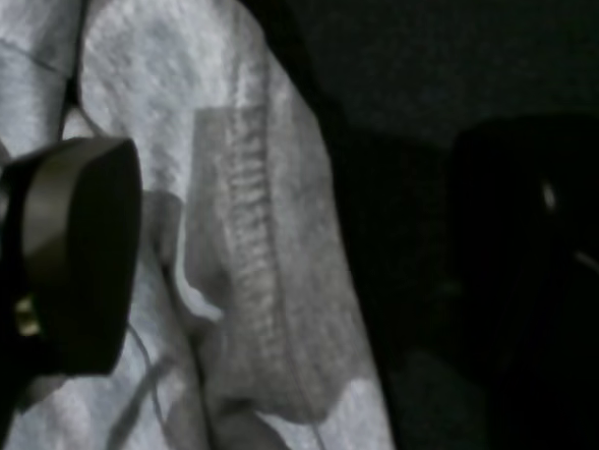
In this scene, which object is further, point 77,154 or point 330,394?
point 330,394

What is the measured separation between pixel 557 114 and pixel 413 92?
0.029m

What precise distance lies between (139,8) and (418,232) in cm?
8.2

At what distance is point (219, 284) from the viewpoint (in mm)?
123

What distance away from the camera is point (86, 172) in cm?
7.8

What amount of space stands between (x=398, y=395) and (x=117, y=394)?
0.067 m

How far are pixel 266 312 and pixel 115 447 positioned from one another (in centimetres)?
6.0

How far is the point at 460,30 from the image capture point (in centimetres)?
11.3

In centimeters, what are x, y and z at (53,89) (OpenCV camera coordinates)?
(-6.5, -3.6, 14.4)

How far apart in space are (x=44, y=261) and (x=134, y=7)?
80 mm

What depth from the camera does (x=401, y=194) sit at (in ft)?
0.403

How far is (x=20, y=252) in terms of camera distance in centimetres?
7.1

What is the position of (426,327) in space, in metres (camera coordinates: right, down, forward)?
(0.027, 0.022, 0.122)

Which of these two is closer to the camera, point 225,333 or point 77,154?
point 77,154

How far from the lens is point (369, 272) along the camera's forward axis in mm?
128

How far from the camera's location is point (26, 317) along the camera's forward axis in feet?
0.240

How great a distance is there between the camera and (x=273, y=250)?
0.119 meters

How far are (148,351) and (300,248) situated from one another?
4.1cm

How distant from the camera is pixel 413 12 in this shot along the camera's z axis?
11.8 centimetres

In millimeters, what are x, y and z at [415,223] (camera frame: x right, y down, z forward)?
(25, 0, 122)
